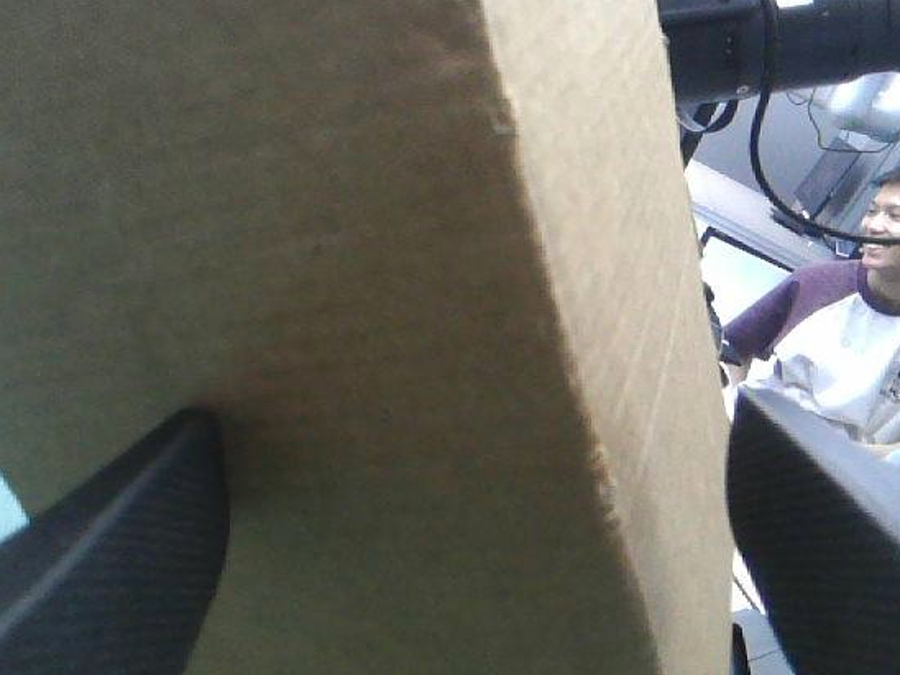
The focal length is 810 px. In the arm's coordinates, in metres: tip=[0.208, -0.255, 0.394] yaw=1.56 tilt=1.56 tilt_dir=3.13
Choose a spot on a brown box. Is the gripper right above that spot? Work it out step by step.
Brown box: pixel (316, 165)
Where the gripper would land: (374, 626)
Gap right in the picture ~ -0.038 m
Gap up in the picture ~ -0.007 m (measured in the arm's xy plane; from this camera angle, the point appears above the landing spot)
Picture right, in the arm's axes = (cos(yaw), sin(yaw)) = (cos(1.56), sin(1.56)) = (0.011, 1.000)
Picture up, in the arm's axes = (-sin(yaw), cos(yaw)) = (-1.000, 0.011)
Move = gap right * picture right + gap up * picture up = -0.038 * (0.011, 1.000) + (-0.007) * (-1.000, 0.011) = (0.007, -0.038) m
Goal = tip + move = (0.208, -0.255) + (0.007, -0.038) = (0.215, -0.293) m
Length of the move = sqrt(0.007**2 + (-0.038)**2) = 0.039 m
Lined up (within 0.02 m)? 0.039 >= 0.02, so no
